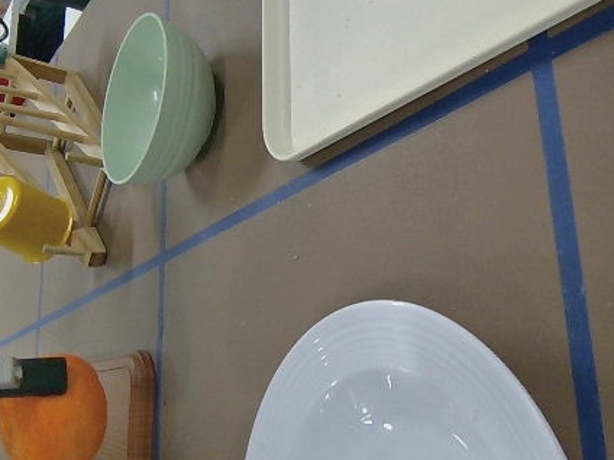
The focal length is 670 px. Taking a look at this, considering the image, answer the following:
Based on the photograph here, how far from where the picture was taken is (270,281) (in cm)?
43.8

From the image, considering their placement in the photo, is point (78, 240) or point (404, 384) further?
point (78, 240)

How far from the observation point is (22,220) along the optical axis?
2.260ft

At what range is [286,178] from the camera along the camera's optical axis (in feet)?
1.433

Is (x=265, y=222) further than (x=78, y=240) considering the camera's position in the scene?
No

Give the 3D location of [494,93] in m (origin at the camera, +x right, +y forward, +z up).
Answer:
(0.085, 0.296, 0.062)

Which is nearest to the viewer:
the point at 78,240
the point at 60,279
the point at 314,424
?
the point at 314,424

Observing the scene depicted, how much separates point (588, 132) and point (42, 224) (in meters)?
0.591

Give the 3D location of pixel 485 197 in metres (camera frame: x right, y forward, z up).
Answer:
(0.080, 0.293, 0.015)

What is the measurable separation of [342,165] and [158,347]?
273mm

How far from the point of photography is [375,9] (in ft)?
1.223

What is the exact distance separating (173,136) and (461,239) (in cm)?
26.3

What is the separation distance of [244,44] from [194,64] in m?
0.041

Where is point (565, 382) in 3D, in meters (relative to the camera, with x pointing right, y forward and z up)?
(0.099, 0.248, -0.059)

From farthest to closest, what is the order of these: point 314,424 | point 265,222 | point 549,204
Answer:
point 265,222
point 314,424
point 549,204

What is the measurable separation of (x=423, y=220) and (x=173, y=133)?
0.775 feet

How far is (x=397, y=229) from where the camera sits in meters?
0.340

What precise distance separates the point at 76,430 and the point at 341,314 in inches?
7.97

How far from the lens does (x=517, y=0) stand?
0.288m

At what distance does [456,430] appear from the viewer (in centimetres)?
27.6

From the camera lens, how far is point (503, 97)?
0.291 m

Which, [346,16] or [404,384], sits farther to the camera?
[346,16]

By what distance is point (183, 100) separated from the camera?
488 millimetres
